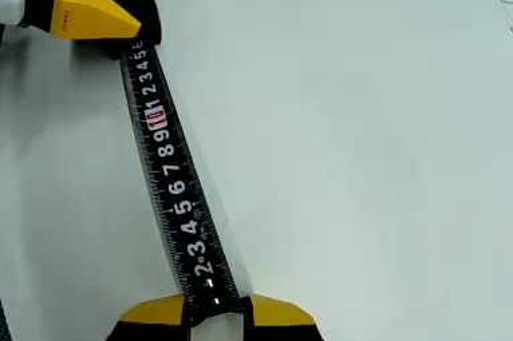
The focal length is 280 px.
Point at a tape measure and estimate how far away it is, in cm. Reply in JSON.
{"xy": [189, 233], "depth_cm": 11.4}
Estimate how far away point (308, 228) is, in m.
0.134
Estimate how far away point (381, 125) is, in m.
0.150
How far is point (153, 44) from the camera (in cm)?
16.5
